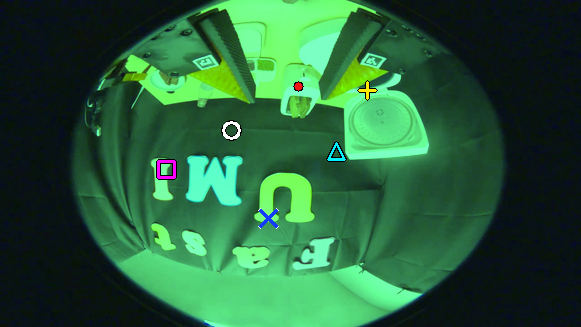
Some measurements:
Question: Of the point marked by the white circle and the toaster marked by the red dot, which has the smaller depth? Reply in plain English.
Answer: Should be the toaster marked by the red dot.

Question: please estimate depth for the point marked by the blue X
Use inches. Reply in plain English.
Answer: Approximately 31.5 inches.

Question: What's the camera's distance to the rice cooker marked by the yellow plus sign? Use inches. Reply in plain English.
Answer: About 16.4 inches from the camera.

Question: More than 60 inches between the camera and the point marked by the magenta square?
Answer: no

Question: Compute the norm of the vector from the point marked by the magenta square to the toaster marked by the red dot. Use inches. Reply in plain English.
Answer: About 37.3 inches apart.

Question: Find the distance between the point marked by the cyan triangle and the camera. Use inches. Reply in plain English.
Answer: 35.3 inches or so.

